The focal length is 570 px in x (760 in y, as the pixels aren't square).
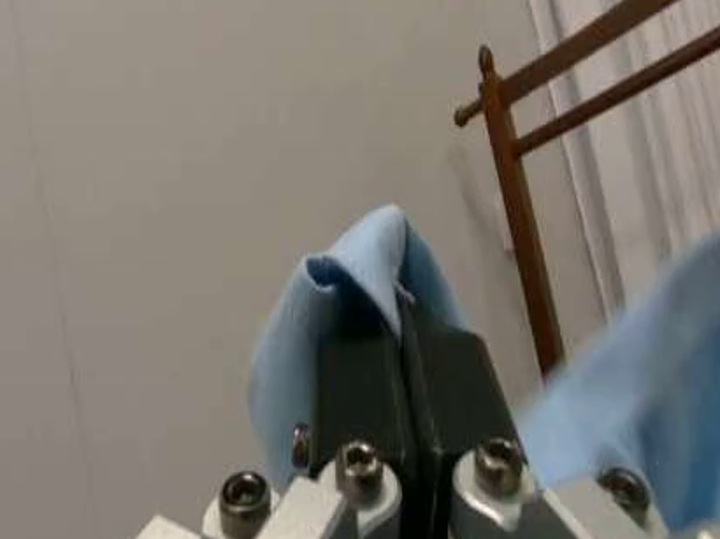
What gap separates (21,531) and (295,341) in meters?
0.58

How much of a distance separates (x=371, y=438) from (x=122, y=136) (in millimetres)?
705

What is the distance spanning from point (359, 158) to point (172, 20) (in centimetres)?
32.3

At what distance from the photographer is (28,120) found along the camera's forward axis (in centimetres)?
65.8

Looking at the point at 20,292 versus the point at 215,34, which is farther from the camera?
the point at 215,34

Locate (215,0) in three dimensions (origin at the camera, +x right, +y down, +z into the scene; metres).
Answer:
(-0.214, -0.294, 0.846)

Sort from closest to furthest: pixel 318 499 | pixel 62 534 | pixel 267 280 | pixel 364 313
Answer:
pixel 318 499, pixel 364 313, pixel 62 534, pixel 267 280

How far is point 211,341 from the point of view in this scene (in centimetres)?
73.2

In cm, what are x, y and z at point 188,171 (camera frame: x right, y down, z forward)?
(-23.2, -9.9, 76.7)

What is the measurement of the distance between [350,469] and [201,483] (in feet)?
2.14

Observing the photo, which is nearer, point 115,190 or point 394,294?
point 394,294

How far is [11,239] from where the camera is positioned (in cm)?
61.6

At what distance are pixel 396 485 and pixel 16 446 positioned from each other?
617 millimetres

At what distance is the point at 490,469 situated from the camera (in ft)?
0.32

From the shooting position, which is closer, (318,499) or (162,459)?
(318,499)

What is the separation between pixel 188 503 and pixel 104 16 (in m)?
0.48

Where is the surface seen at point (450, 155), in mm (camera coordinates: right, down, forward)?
(165, -156, 1077)

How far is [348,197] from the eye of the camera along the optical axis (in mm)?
918

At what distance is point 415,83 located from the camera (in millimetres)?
1057

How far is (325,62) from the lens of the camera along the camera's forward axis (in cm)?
94.5

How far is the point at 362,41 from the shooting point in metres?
1.00

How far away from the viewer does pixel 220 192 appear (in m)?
0.79

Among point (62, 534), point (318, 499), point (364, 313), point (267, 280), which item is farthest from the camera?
point (267, 280)
